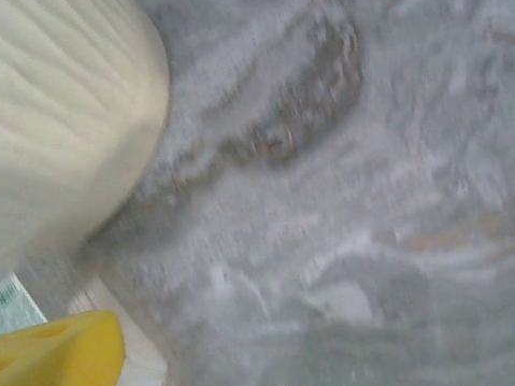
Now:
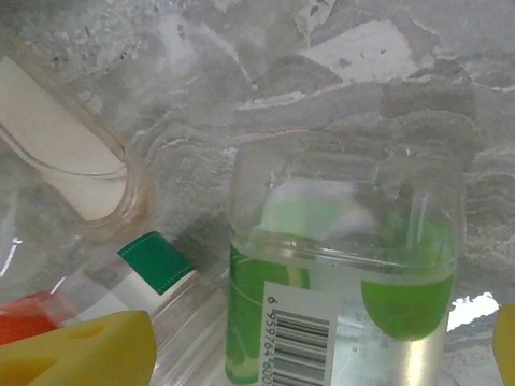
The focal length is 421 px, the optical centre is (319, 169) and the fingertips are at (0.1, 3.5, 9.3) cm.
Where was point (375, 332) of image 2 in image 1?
out of view
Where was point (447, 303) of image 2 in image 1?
out of view
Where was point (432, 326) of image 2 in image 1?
out of view
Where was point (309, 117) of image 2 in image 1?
[302, 339]
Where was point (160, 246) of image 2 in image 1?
out of view
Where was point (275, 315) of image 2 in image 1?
out of view
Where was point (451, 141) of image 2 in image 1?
[392, 362]
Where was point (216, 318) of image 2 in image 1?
out of view
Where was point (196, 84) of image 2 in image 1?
[229, 310]
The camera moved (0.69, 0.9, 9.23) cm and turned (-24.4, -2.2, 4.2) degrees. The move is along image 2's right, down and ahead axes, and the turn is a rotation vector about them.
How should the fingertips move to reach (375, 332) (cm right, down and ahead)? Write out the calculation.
Same point in image 1: out of view, so can't triangulate
Estimated depth ≈ 8.8 cm
Right of the camera = (x - centre x) · depth / focal length = (375 - 319) · 8.8 / 421 = 1.2 cm
Down from the camera = (y - centre y) · depth / focal length = (332 - 169) · 8.8 / 421 = 3.4 cm
From the fingertips = (right, down, depth) - fingertips = (1.2, 3.4, 8.8) - (0.1, 3.5, 9.3) = (1.1, -0.1, -0.5) cm
Between the fingers? yes
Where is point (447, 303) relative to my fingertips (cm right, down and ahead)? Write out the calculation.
Same point in image 1: out of view, so can't triangulate
Estimated depth ≈ 9.5 cm
Right of the camera = (x - centre x) · depth / focal length = (447 - 319) · 9.5 / 421 = 2.9 cm
Down from the camera = (y - centre y) · depth / focal length = (303 - 169) · 9.5 / 421 = 3.0 cm
From the fingertips = (right, down, depth) - fingertips = (2.9, 3.0, 9.5) - (0.1, 3.5, 9.3) = (2.8, -0.5, 0.2) cm
Between the fingers? maybe
